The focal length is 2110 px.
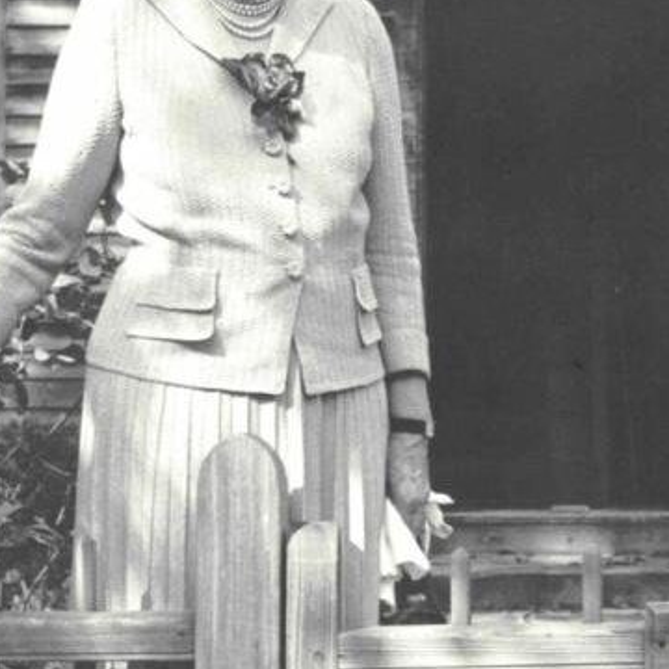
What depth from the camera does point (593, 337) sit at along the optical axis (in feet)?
38.6

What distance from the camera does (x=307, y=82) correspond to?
3.50 meters

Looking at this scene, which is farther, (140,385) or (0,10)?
(0,10)

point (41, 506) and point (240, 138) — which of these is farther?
point (41, 506)

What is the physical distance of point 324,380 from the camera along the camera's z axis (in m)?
3.44

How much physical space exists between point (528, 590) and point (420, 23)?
8.26ft

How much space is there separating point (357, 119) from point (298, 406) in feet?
1.64

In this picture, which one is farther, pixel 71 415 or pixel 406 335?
pixel 71 415

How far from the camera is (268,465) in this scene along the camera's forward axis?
2.90 m

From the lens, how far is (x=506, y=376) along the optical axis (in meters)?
12.0

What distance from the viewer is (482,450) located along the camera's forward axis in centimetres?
1217

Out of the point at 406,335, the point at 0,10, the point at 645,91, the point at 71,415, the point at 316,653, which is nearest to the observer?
the point at 316,653

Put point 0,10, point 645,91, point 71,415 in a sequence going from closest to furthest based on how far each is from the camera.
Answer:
point 71,415
point 0,10
point 645,91

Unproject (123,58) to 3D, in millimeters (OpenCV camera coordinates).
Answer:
(-344, -450, 3434)

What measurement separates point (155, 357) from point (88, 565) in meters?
0.47

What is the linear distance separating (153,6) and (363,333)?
2.11ft

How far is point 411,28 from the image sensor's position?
9.24 metres

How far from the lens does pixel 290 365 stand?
135 inches

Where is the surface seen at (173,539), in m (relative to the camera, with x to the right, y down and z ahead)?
(-0.26, 0.33, 3.39)

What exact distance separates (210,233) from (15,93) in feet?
20.6

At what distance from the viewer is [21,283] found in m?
3.42

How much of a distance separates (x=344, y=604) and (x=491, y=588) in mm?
5636

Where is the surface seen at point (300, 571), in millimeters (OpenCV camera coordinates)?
(-47, 326, 2909)
